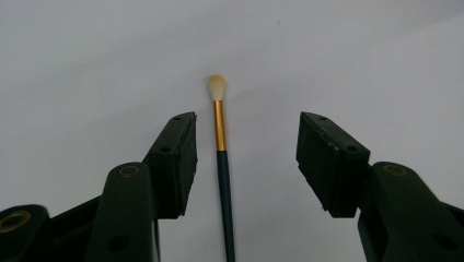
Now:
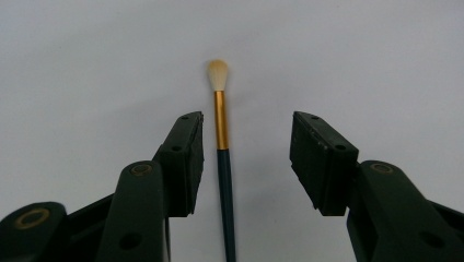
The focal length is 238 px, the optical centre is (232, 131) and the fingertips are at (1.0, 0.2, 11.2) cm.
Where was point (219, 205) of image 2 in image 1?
[218, 203]
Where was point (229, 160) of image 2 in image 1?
[227, 160]
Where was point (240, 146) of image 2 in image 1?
[237, 148]
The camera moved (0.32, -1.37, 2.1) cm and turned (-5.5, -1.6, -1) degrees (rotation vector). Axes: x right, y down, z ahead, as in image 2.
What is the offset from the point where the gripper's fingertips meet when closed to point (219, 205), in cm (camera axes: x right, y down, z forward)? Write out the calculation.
In image 1: (218, 203)
Lens distortion: small
With the camera's turn undone = (218, 203) rotated by (5.5, 1.6, 1) degrees = (224, 178)
Shift in y = 178 − 205 = -27 px
Pixels from centre = 178 − 131 = 47 px
Depth = (focal length × move down − pixels from centre × move ahead) / shift = (238 × (-1.37) − 47 × 2.1) / (-27) = (-326.06 − 98.7) / (-27) = -424.76 / (-27) = 15.7 cm
Right of the camera = (x − centre x) × depth / focal length = (219 − 232) × 15.7 / 238 = -0.9 cm
Down from the camera = (y − centre y) × depth / focal length = (205 − 131) × 15.7 / 238 = 4.9 cm
Offset = (right, down, depth) − fingertips = (-0.9, 4.9, 15.7) − (1.0, 0.2, 11.2) = (-1.9, 4.7, 4.5) cm
Is that point where the fingertips would close? no
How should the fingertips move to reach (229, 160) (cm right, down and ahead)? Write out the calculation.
In image 1: (227, 160)
Lens distortion: small
With the camera's turn undone = (227, 160) rotated by (5.5, 1.6, 1) degrees = (233, 137)
Shift in y = 137 − 160 = -23 px
Pixels from centre = 137 − 131 = 6 px
Depth = (focal length × move down − pixels from centre × move ahead) / shift = (238 × (-1.37) − 6 × 2.1) / (-23) = (-326.06 − 12.6) / (-23) = -338.66 / (-23) = 14.7 cm
Right of the camera = (x − centre x) × depth / focal length = (229 − 232) × 14.7 / 238 = -0.2 cm
Down from the camera = (y − centre y) × depth / focal length = (160 − 131) × 14.7 / 238 = 1.8 cm
Offset = (right, down, depth) − fingertips = (-0.2, 1.8, 14.7) − (1.0, 0.2, 11.2) = (-1.2, 1.6, 3.5) cm
Is that point where the fingertips would close? no
